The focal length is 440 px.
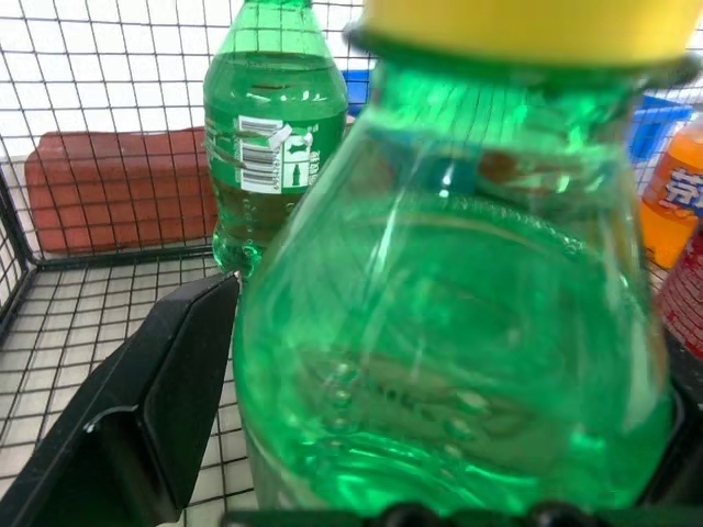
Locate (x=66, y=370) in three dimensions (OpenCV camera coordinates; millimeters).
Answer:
(-127, 48, 192)

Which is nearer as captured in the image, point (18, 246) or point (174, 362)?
point (174, 362)

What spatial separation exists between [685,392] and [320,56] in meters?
0.167

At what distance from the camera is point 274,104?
0.545 feet

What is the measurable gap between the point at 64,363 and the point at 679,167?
0.367 m

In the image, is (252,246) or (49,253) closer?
(252,246)

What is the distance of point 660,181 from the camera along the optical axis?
0.288 meters

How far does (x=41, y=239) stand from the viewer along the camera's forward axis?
0.804 ft

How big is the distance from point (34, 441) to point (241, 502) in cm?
8.6

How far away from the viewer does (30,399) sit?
0.179 metres

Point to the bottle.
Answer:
[460, 329]

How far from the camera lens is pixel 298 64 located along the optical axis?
0.170 m

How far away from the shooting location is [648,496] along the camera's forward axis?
0.064 metres

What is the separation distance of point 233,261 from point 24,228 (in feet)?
0.436

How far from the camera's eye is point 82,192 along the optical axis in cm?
23.9

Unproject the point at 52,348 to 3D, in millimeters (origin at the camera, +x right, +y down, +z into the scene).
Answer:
(-140, 40, 201)

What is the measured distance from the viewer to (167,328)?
0.071 meters

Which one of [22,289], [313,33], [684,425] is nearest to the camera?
[684,425]
